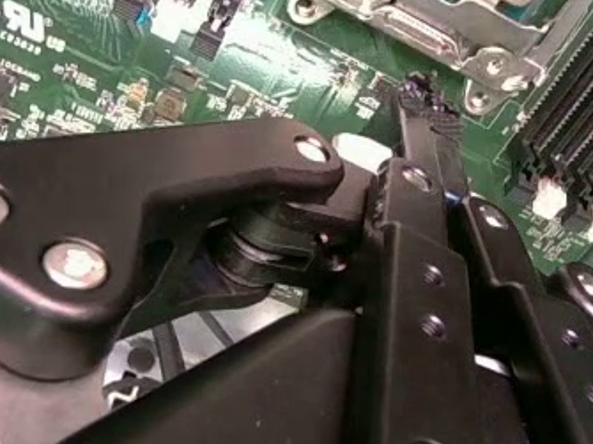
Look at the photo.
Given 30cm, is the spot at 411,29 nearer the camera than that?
yes

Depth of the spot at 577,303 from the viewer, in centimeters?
11.4cm

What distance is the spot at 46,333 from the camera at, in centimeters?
6.8cm

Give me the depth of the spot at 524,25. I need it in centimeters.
17.9cm

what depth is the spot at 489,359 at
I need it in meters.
0.098m

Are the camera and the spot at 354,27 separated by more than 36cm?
no

